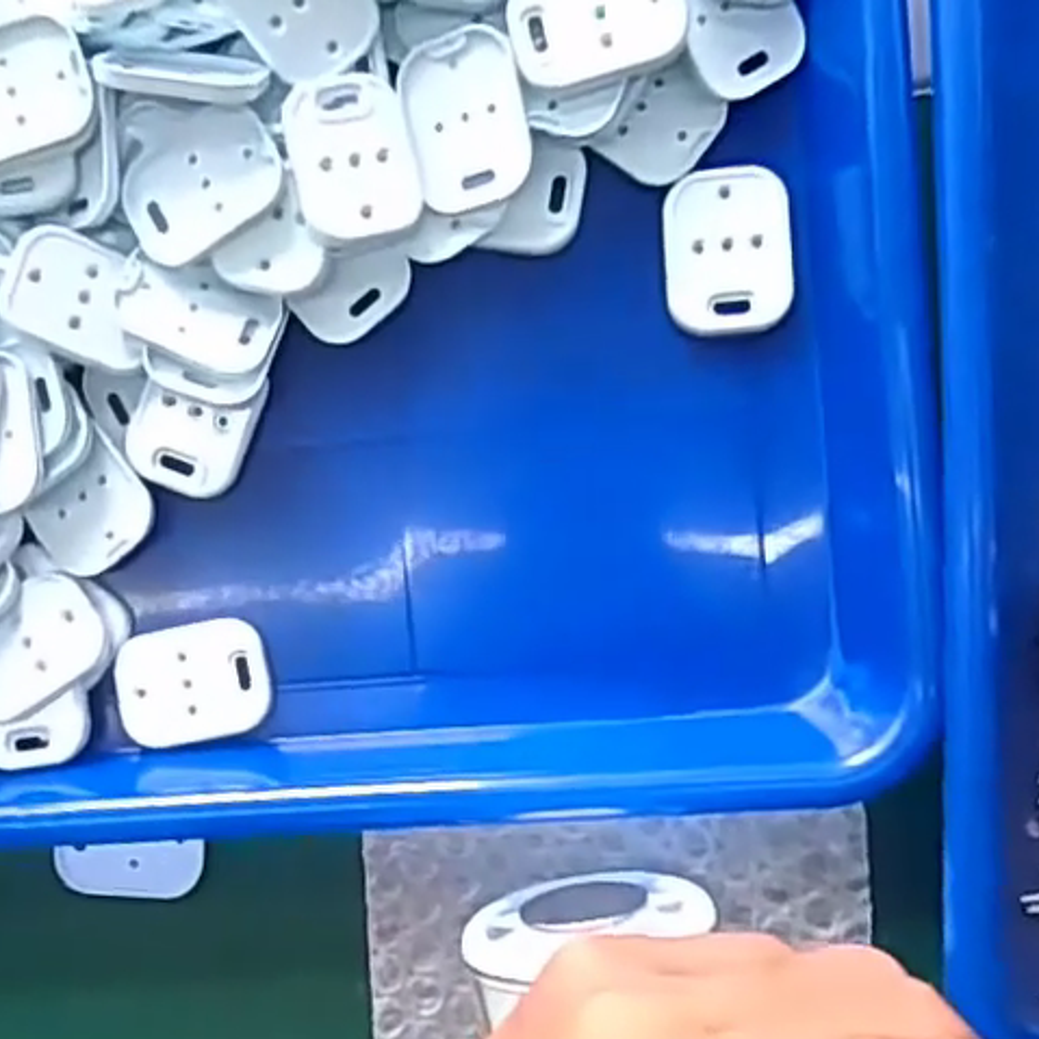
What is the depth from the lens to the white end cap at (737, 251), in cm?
29.8
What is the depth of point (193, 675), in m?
0.32
